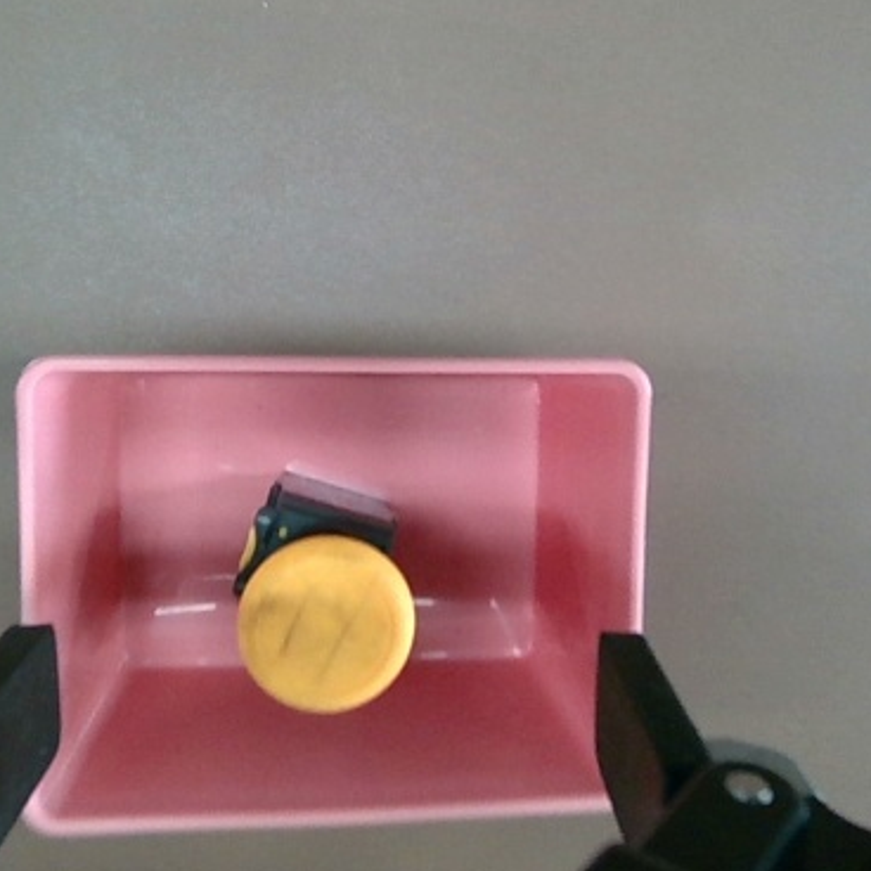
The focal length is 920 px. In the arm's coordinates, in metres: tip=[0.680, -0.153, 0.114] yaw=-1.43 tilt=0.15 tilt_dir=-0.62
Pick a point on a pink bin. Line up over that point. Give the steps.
Pink bin: at (510, 465)
Where the gripper would land: (329, 597)
Error right in the image ≈ 0.059 m
Error up in the image ≈ 0.014 m
Image right, in the arm's axes = (cos(yaw), sin(yaw)) = (cos(-1.43), sin(-1.43)) = (0.140, -0.990)
Image up, in the arm's axes = (-sin(yaw), cos(yaw)) = (0.990, 0.140)
Move = error right × image right + error up × image up = 0.059 × (0.140, -0.990) + 0.014 × (0.990, 0.140) = (0.022, -0.056) m
Goal = tip + move = (0.680, -0.153) + (0.022, -0.056) = (0.702, -0.209) m
Distance to move = √(0.022² + (-0.056)²) = 0.060 m
Lined up before the move (within 0.02 m)? 0.060 ≥ 0.02, so no
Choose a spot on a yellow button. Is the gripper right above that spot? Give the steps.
Yellow button: at (325, 611)
Where the gripper would land: (329, 597)
Error right in the image ≈ -0.001 m
Error up in the image ≈ -0.003 m
Image right, in the arm's axes = (cos(yaw), sin(yaw)) = (cos(-1.43), sin(-1.43)) = (0.140, -0.990)
Image up, in the arm's axes = (-sin(yaw), cos(yaw)) = (0.990, 0.140)
Move = error right × image right + error up × image up = -0.001 × (0.140, -0.990) + (-0.003) × (0.990, 0.140) = (-0.003, 0.001) m
Goal = tip + move = (0.680, -0.153) + (-0.003, 0.001) = (0.677, -0.152) m
Distance to move = √((-0.003)² + 0.001²) = 0.003 m
Lined up (within 0.02 m)? 0.003 < 0.02, so yes
